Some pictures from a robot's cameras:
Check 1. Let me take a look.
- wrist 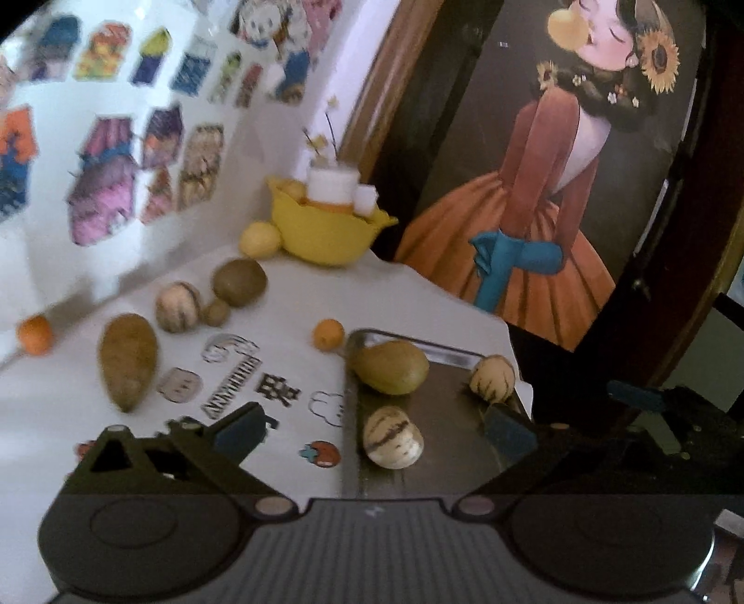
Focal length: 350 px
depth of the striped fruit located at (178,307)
281 mm
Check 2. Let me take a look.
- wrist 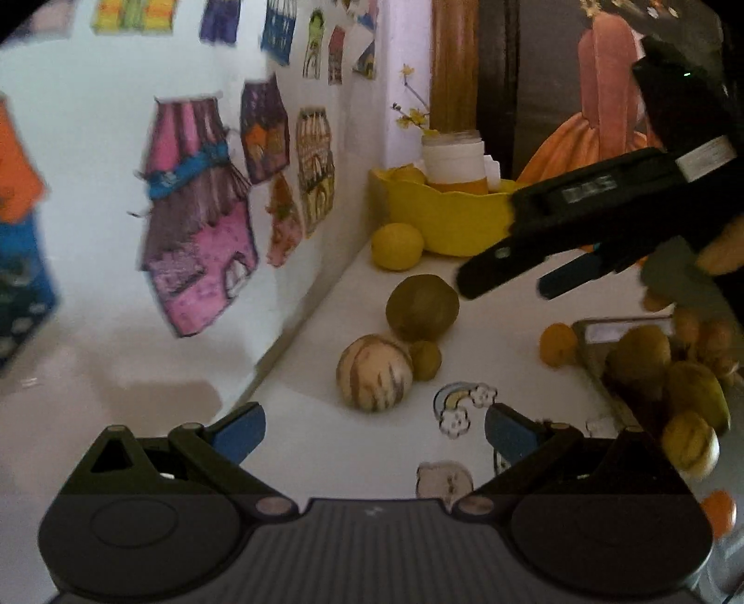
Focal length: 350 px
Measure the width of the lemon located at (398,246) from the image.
64 mm
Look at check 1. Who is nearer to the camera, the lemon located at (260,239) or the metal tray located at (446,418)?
the metal tray
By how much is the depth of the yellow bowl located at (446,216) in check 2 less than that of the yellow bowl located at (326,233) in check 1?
106 mm
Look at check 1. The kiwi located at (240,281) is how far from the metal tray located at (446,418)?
264 mm
